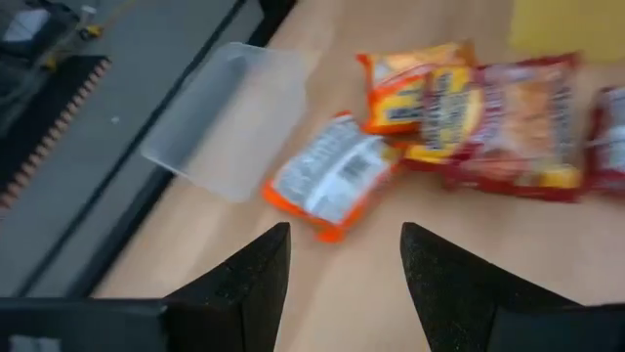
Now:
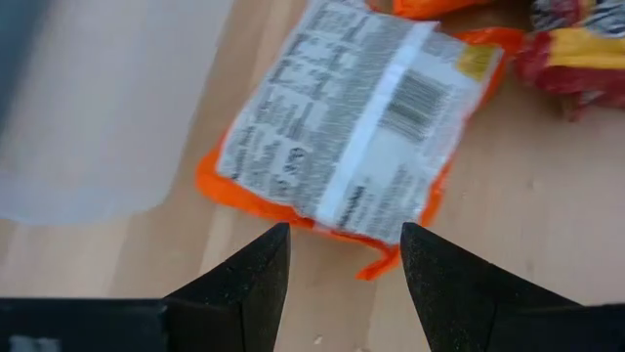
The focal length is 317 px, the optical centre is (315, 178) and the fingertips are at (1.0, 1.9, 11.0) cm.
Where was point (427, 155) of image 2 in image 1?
[354, 189]
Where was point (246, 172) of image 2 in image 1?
[282, 188]
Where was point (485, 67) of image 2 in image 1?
[393, 158]
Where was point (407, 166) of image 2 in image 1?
[345, 192]
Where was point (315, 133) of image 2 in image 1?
[313, 174]
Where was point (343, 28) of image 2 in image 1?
[337, 134]
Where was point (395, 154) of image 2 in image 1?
[341, 187]
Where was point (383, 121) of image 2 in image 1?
[339, 172]
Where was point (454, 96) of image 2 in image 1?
[373, 167]
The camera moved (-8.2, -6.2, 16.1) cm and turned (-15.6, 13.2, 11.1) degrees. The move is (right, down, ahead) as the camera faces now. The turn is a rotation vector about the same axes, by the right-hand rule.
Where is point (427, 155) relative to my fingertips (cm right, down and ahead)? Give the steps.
Same point in image 1: (354, 189)
Lens distortion: small
With the camera's turn undone = (354, 189) rotated by (15.6, -13.2, -11.1) degrees = (274, 101)
Disparity in x = 274 - 427 = -153 px
Pixels from centre = 274 - 315 = -41 px
Depth = (focal length * move right - pixels from centre * move ahead) / disparity = (317 * (-8.2) - (-41) * 16.1) / (-153) = (-2599.4 - (-660.1)) / (-153) = -1939.3 / (-153) = 12.7 cm
Right of the camera = (x - centre x) * depth / focal length = (427 - 315) * 12.7 / 317 = 4.5 cm
Down from the camera = (y - centre y) * depth / focal length = (155 - 178) * 12.7 / 317 = -0.9 cm
From the fingertips = (right, down, depth) - fingertips = (4.5, -0.9, 12.7) - (1.0, 1.9, 11.0) = (3.5, -2.8, 1.7) cm
Would closing now pinch that exact spot? no
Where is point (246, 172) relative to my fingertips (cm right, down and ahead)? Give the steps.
Same point in image 1: (282, 188)
Lens distortion: small
With the camera's turn undone = (282, 188) rotated by (15.6, -13.2, -11.1) degrees = (197, 113)
Disparity in y = 113 - 172 = -59 px
Pixels from centre = 113 - 178 = -65 px
Depth = (focal length * move down - pixels from centre * move ahead) / disparity = (317 * (-6.2) - (-65) * 16.1) / (-59) = (-1965.4 - (-1046.5)) / (-59) = -918.9 / (-59) = 15.6 cm
Right of the camera = (x - centre x) * depth / focal length = (246 - 315) * 15.6 / 317 = -3.4 cm
Down from the camera = (y - centre y) * depth / focal length = (172 - 178) * 15.6 / 317 = -0.3 cm
From the fingertips = (right, down, depth) - fingertips = (-3.4, -0.3, 15.6) - (1.0, 1.9, 11.0) = (-4.4, -2.2, 4.6) cm
Would closing now pinch that exact spot? no
